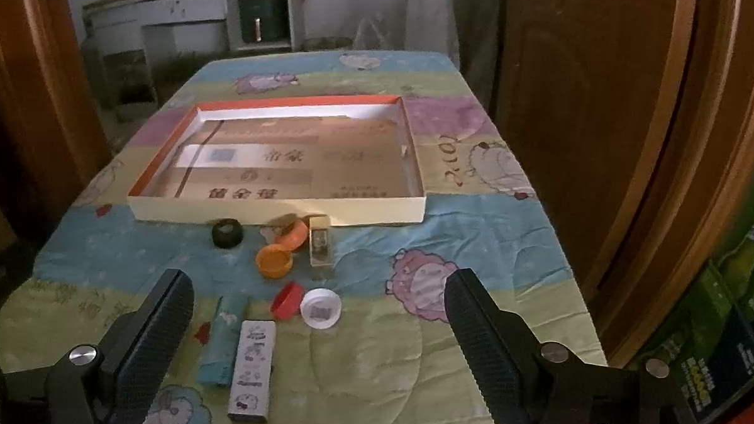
Width-wise, the white cap at x=321, y=307 comes in at 31 mm.
The teal box at x=221, y=341 lies at roughly 253 mm from the camera.
In this photo, of the red cap at x=287, y=299 and the small gold box at x=320, y=247, the one closer to the camera is the red cap.
Of the two, the white patterned box at x=254, y=370 and the black cap at x=227, y=233, the farther is the black cap.
